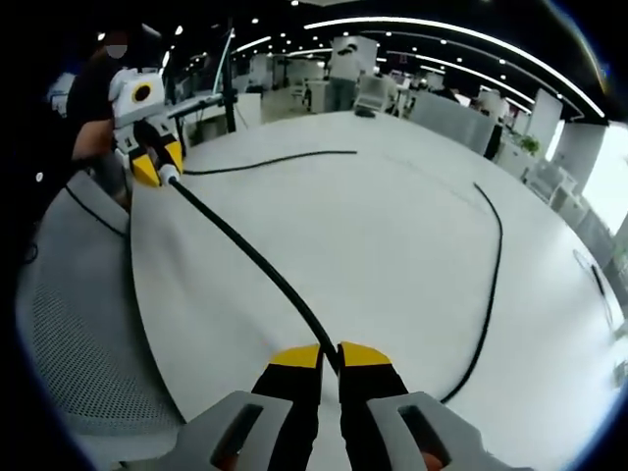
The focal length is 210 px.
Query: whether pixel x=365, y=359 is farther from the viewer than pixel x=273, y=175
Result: nope
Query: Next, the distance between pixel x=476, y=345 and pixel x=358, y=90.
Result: 347.8 cm
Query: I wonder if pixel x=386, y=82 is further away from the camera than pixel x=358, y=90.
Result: nope
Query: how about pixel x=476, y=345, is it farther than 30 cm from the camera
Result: nope
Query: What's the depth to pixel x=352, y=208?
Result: 31.7 cm
